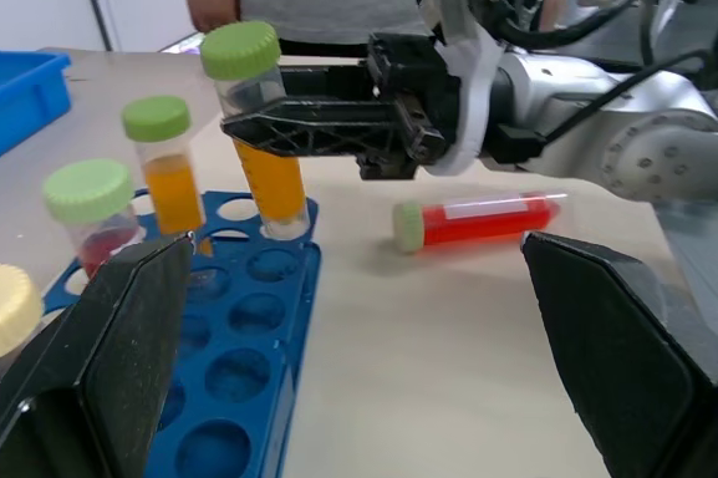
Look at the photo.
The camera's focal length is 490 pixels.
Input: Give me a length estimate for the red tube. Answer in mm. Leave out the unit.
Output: 109
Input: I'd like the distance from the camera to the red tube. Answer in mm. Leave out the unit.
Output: 316
